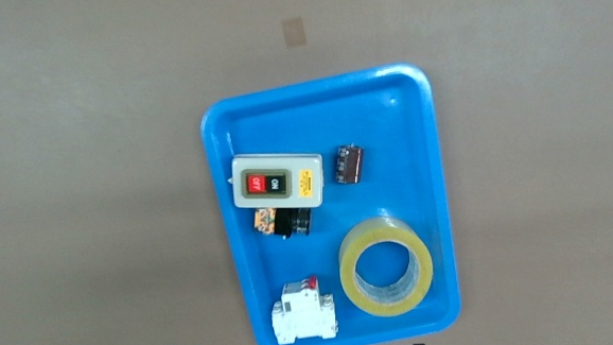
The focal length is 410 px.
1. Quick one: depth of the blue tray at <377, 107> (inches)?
I'd say 19.0 inches.
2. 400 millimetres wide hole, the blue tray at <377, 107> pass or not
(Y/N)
Y
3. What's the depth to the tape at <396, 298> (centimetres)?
Maybe 49.9 centimetres.
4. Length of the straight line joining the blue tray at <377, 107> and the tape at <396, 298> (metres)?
Close to 0.230 metres.
